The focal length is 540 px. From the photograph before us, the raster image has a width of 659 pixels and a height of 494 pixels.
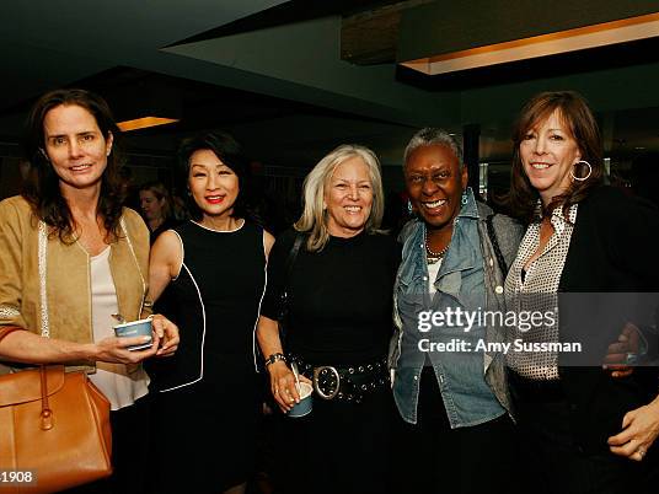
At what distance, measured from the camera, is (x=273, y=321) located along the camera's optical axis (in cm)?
202

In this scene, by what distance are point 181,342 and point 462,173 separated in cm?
121

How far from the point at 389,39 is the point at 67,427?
4046 millimetres

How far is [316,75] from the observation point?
5.17m

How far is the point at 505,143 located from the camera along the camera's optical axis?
1017 centimetres

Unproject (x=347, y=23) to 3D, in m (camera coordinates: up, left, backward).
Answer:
(2.00, -0.16, -4.86)

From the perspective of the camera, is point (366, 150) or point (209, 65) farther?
point (209, 65)

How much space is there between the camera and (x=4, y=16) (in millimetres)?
3334

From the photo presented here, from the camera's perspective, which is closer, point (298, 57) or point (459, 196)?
point (459, 196)

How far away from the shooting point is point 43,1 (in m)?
3.08

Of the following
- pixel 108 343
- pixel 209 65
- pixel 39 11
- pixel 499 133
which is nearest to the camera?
pixel 108 343

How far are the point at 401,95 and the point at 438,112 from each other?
0.89m

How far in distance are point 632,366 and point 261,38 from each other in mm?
4079

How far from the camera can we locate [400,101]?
20.8 ft

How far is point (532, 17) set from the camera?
330 centimetres

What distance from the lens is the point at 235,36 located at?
175 inches

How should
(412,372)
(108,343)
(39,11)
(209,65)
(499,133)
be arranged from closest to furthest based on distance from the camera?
(108,343), (412,372), (39,11), (209,65), (499,133)

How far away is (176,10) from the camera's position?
10.6 feet

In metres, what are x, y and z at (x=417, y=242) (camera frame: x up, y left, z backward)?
(0.02, -0.33, -2.05)

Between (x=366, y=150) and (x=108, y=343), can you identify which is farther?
(x=366, y=150)

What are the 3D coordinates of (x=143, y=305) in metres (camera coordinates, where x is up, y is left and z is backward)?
(-0.20, 0.62, -1.82)

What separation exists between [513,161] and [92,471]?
5.05 ft

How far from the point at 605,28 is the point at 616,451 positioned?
286 centimetres
